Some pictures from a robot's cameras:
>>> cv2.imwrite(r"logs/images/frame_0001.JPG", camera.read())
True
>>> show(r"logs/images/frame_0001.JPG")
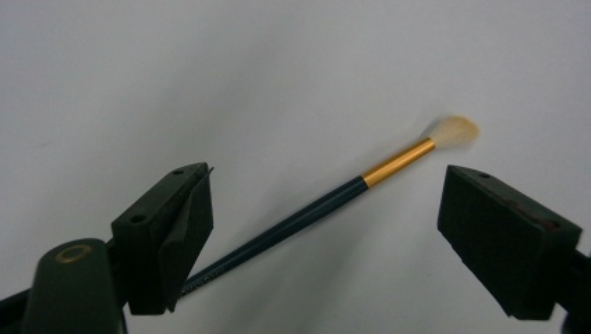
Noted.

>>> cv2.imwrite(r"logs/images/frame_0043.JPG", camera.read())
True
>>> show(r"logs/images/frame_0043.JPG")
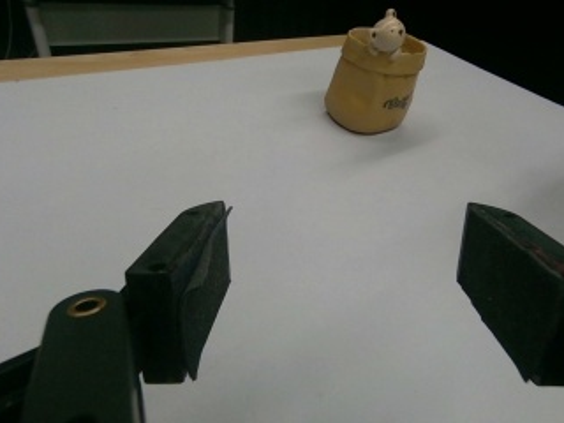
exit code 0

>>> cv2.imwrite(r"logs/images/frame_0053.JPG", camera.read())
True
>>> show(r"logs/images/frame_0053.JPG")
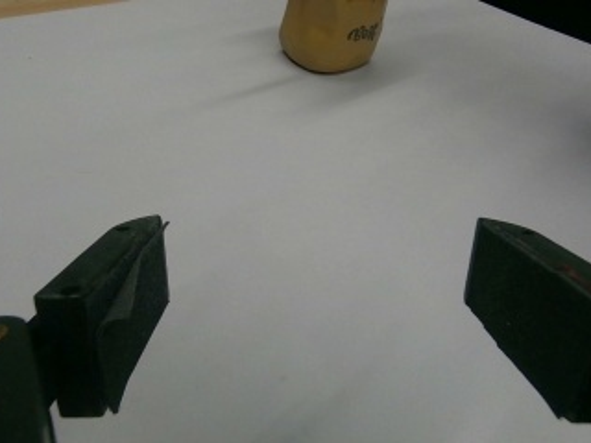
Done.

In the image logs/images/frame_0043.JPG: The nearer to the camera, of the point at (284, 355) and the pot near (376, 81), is the point at (284, 355).
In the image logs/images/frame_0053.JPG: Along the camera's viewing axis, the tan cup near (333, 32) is 303 mm out.
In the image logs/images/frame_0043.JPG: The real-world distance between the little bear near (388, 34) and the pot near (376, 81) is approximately 42 mm.
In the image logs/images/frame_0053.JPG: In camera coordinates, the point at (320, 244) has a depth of 204 mm.
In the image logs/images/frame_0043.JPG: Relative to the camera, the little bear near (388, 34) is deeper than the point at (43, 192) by 48 mm.
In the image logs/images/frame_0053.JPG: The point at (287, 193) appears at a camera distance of 226 mm.
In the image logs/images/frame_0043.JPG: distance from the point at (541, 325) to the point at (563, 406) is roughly 167 mm
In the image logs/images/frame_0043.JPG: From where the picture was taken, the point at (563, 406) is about 182 mm away.
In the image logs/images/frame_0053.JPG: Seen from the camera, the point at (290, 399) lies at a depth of 150 mm.
